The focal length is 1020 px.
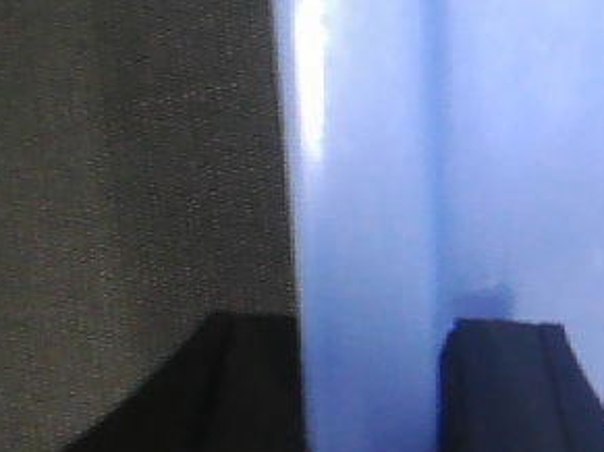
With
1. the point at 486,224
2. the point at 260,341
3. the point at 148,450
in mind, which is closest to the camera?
the point at 148,450

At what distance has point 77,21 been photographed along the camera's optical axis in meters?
0.270

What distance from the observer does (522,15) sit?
13.3 centimetres

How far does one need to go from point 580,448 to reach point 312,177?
0.133ft

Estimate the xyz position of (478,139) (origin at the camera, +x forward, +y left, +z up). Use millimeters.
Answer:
(137, -24, 12)

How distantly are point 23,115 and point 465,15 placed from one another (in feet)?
0.552

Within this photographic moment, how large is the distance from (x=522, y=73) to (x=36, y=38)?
6.74 inches

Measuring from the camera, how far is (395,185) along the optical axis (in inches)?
4.32

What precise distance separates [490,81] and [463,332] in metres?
0.040

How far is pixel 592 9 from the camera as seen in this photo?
13.1 cm

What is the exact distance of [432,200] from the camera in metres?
0.131

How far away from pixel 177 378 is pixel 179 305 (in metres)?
0.177

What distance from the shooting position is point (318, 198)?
0.362ft

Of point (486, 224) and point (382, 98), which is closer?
point (382, 98)

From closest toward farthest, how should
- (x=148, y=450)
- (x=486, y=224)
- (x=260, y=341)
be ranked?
(x=148, y=450) → (x=260, y=341) → (x=486, y=224)

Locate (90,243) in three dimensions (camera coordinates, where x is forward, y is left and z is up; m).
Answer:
(0.276, 0.056, -0.004)

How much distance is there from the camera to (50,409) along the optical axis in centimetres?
28.1

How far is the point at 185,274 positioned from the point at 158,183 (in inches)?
0.98

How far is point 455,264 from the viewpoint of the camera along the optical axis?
0.143 m

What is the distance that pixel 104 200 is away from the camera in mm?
274

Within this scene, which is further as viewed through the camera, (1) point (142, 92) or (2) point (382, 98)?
(1) point (142, 92)

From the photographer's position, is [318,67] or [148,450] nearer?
[148,450]

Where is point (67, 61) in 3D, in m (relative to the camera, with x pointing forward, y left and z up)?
(0.271, 0.061, 0.043)
